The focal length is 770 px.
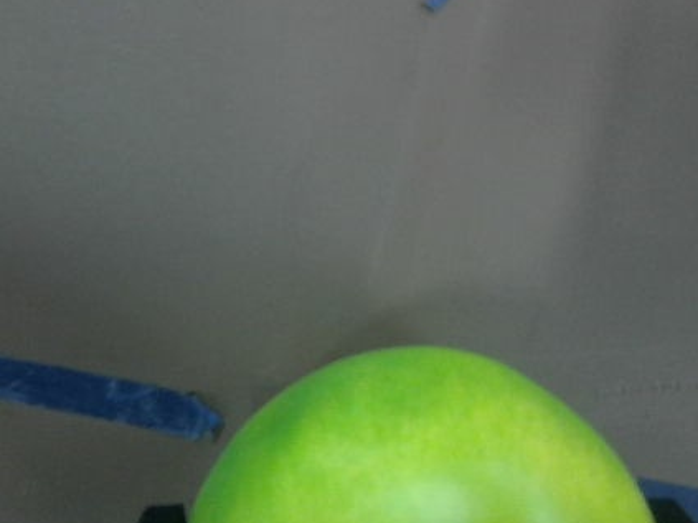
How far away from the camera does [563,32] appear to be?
179 mm

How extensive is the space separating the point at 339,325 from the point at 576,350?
61 millimetres

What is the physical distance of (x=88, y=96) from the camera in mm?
174

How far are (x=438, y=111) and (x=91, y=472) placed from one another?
0.400 feet

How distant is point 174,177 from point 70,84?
1.20 inches

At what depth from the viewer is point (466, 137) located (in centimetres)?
18.3

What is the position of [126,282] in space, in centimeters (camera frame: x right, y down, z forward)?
(-5.3, 0.5, 18.3)

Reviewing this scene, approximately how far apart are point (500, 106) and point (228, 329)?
84 millimetres

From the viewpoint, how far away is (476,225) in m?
0.19

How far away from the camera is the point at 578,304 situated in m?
0.19

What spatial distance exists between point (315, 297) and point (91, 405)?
0.06m

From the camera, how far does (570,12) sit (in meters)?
0.18

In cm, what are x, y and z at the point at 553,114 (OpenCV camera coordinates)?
(4.9, -3.5, 18.3)

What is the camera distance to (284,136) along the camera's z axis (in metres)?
0.18

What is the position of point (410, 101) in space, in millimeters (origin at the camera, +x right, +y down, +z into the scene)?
(14, -37, 180)

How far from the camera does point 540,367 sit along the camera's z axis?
197mm

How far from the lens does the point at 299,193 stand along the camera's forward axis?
18.2 cm
